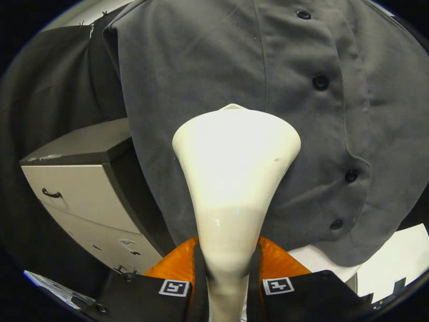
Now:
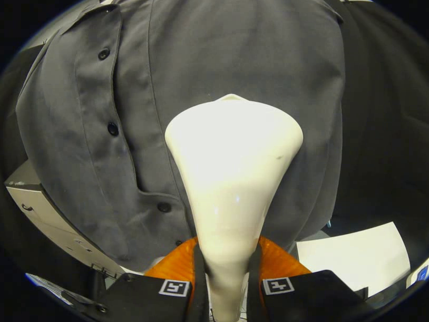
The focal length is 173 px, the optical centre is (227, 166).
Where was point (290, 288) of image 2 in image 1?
on the gripper
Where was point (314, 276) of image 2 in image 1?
on the gripper
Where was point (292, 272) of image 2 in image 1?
on the gripper
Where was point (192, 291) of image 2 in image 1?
on the gripper
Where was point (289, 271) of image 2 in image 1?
on the gripper
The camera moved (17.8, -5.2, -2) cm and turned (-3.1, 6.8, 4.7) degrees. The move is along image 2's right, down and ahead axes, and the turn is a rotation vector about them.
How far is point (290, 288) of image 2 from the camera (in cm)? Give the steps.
Same point in image 1: it moves with the camera, so can't triangulate
Depth by eye ≈ 5.5 cm
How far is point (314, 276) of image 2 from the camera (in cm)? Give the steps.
Same point in image 1: it moves with the camera, so can't triangulate
Depth by eye ≈ 6.1 cm
